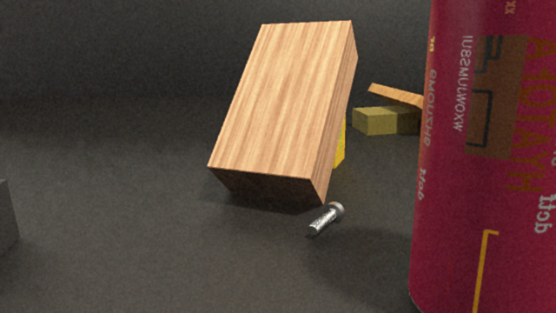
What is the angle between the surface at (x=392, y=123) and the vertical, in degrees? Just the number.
0
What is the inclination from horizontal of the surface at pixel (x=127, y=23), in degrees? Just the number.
90
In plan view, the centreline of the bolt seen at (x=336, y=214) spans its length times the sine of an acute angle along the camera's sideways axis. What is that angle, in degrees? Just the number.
34
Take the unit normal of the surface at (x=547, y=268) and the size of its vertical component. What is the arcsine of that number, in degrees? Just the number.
0
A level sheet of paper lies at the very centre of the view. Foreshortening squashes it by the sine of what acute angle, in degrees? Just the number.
17
